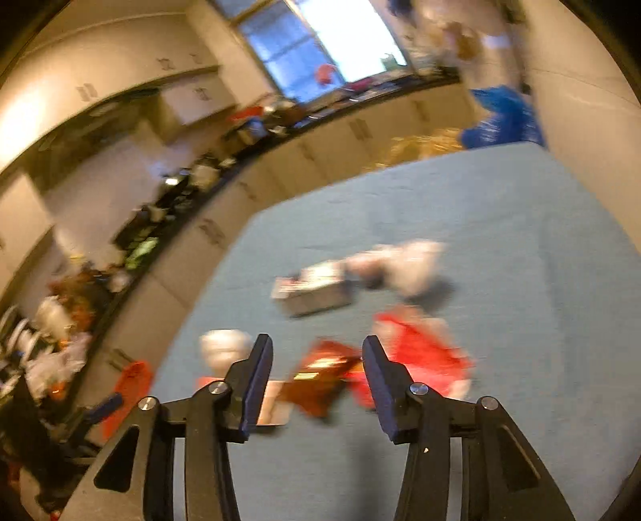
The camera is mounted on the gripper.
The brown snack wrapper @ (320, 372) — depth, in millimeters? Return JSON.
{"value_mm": 184}
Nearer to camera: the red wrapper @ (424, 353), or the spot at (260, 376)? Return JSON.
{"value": "spot at (260, 376)"}
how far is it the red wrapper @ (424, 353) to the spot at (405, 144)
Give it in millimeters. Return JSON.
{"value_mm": 923}
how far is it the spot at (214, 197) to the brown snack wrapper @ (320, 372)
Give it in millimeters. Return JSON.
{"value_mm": 1274}
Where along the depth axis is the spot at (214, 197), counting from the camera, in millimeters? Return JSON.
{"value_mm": 1211}
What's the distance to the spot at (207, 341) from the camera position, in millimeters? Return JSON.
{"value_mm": 251}
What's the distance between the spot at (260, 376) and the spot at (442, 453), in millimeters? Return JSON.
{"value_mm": 71}
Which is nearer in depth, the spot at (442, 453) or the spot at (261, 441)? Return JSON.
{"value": "spot at (442, 453)"}
